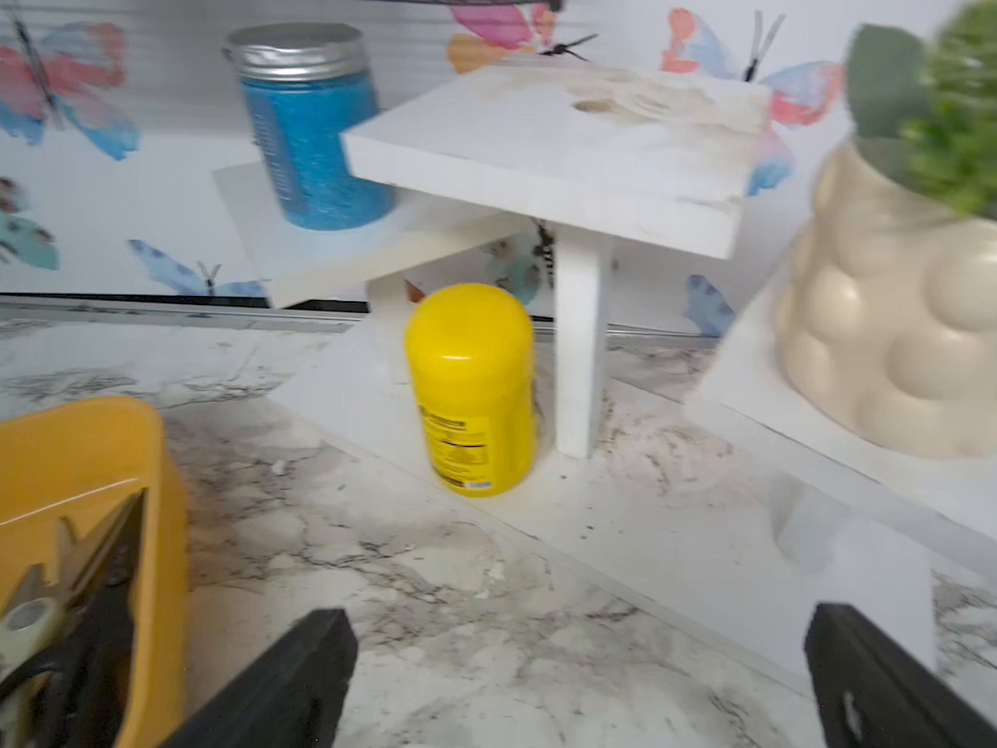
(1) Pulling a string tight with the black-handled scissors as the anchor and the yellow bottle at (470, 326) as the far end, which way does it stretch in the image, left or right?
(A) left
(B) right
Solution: B
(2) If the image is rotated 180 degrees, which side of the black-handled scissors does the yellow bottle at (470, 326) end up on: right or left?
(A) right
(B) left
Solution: B
